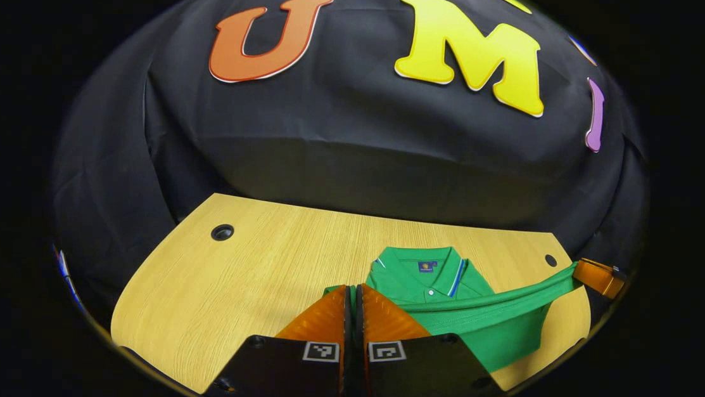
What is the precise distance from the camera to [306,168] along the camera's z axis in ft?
1.347

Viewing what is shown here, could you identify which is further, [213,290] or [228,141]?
[228,141]

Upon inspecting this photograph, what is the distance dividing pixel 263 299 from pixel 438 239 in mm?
358

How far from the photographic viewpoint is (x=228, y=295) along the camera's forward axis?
0.757 ft

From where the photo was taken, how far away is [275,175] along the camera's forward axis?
1.409 ft

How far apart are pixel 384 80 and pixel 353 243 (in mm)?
345

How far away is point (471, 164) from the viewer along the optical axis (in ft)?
1.161

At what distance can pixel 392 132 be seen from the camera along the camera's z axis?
0.347m

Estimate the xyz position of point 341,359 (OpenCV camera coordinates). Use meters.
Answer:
(-0.005, 0.074, 0.057)

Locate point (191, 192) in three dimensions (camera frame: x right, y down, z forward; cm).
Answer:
(-50.3, -2.7, 48.8)

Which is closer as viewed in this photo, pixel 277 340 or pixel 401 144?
pixel 277 340

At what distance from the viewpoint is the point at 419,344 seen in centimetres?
6.1

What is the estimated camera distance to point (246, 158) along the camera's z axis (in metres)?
0.407

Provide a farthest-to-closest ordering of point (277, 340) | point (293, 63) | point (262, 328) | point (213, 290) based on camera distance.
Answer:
point (293, 63) > point (213, 290) > point (262, 328) > point (277, 340)

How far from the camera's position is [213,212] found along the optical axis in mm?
398

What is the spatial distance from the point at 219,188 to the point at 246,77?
0.338 metres

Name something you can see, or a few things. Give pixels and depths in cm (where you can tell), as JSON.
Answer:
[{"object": "green polo shirt", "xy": [477, 316]}, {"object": "wooden table", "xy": [254, 272], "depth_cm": 28.2}]

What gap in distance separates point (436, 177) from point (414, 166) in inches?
2.15
